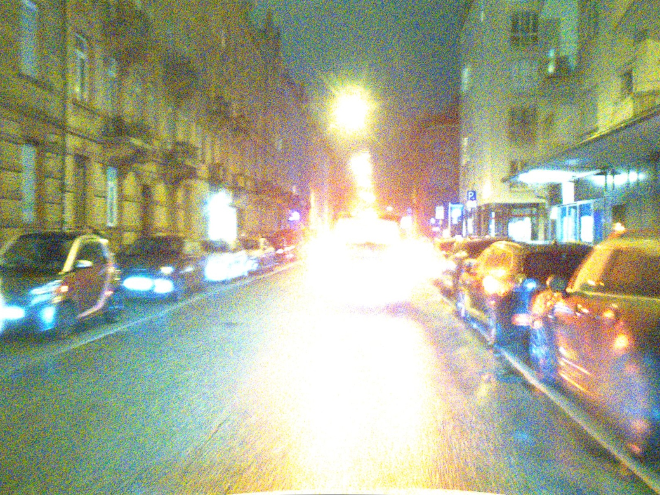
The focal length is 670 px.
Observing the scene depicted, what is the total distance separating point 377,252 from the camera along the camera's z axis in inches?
525

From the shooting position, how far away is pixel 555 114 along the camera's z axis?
79.5ft

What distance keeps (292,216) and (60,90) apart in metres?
46.9

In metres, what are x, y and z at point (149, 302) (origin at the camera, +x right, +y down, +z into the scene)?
(-4.10, 1.18, 15.15)

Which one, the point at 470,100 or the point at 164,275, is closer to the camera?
the point at 164,275

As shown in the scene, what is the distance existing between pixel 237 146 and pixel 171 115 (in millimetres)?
13801

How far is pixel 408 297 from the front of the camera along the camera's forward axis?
1343cm

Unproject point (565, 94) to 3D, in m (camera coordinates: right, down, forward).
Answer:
(8.65, -5.36, 24.39)

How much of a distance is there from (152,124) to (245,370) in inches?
887

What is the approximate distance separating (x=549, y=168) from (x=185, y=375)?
18.4 meters

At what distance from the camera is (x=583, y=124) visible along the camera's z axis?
71.6ft

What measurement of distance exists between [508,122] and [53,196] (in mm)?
29342

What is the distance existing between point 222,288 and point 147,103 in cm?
1168

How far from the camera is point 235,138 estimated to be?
140 feet

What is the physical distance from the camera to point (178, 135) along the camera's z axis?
3088 centimetres

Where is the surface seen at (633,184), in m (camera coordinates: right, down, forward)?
(8.48, -1.68, 18.57)

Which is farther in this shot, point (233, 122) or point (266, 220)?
point (266, 220)

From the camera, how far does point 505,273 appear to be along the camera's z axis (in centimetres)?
903

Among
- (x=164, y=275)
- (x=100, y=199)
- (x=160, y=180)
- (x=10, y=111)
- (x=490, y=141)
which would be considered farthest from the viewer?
(x=490, y=141)

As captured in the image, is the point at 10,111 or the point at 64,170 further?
the point at 64,170

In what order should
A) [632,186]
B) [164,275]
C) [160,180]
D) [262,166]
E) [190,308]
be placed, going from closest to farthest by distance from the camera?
[190,308], [164,275], [632,186], [160,180], [262,166]

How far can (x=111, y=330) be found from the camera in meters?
10.9

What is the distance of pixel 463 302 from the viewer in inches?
506
